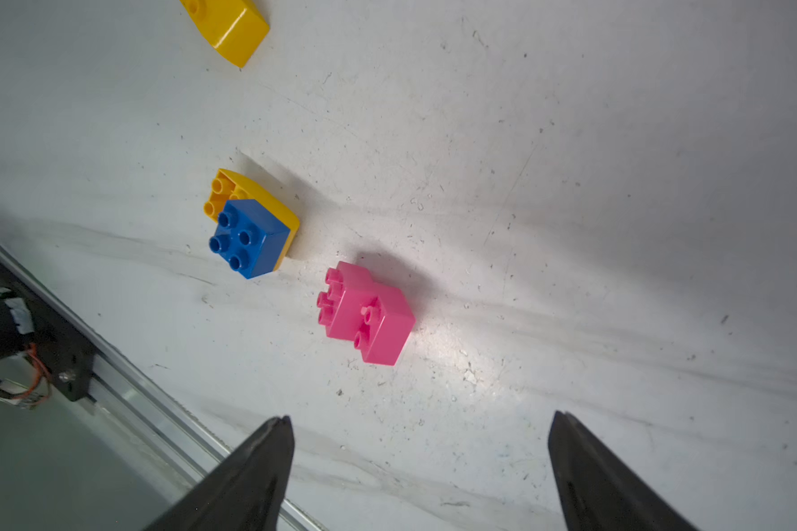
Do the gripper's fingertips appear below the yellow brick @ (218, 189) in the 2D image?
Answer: Yes.
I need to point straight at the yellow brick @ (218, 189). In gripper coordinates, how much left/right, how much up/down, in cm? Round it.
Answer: Left 13 centimetres, then up 4 centimetres.
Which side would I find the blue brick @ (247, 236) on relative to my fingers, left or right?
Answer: Left.
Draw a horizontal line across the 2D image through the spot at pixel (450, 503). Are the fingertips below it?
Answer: No.
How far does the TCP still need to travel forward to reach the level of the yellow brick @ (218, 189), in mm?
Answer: 128 millimetres.
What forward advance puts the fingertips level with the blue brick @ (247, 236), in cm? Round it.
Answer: 9 centimetres.
